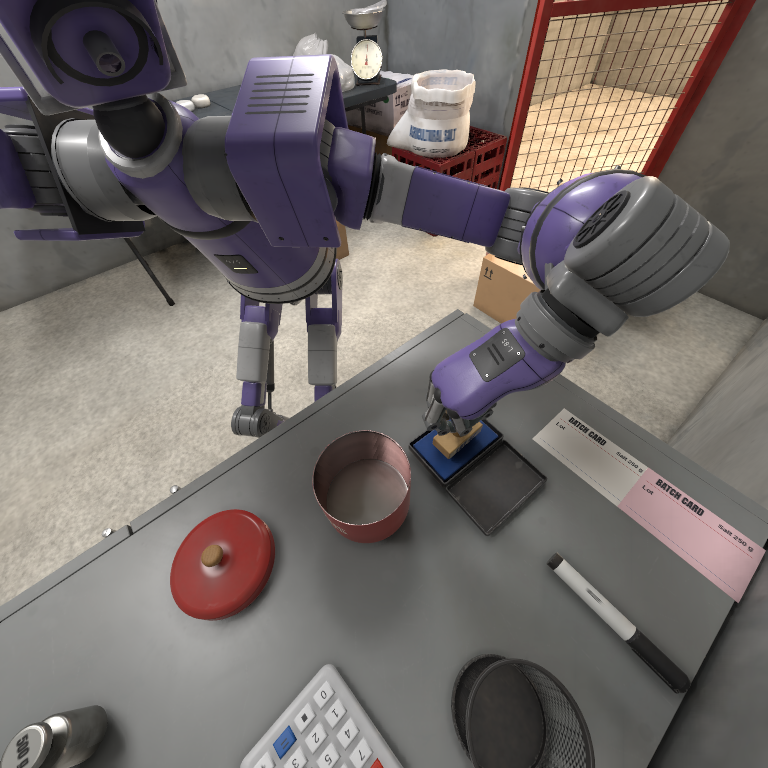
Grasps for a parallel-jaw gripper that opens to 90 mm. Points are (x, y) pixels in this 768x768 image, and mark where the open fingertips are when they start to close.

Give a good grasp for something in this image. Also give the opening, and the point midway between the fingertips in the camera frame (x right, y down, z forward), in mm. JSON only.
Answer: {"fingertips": [[331, 538], [412, 520]], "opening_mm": 86, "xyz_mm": [-12, 154, 354]}

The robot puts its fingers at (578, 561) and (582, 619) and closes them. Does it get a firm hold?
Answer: Yes

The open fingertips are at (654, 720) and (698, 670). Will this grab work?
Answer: No

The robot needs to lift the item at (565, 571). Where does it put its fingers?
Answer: [[597, 631], [618, 602]]

